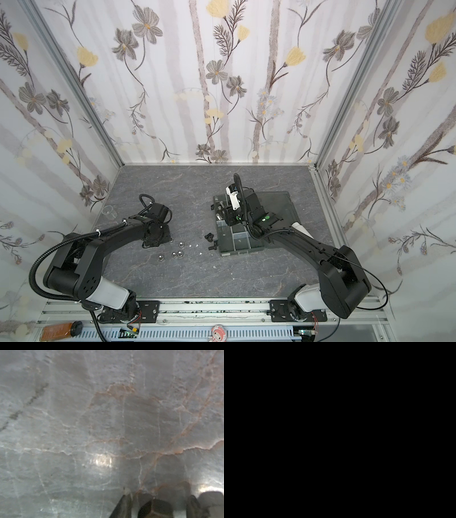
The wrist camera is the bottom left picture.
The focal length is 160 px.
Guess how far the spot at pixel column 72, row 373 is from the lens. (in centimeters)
8.6 centimeters
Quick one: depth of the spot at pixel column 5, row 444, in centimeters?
10.8 centimeters
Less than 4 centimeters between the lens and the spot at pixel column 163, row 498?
nope
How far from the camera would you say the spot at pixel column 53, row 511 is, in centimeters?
11.5 centimeters
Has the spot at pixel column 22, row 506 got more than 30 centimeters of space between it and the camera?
nope
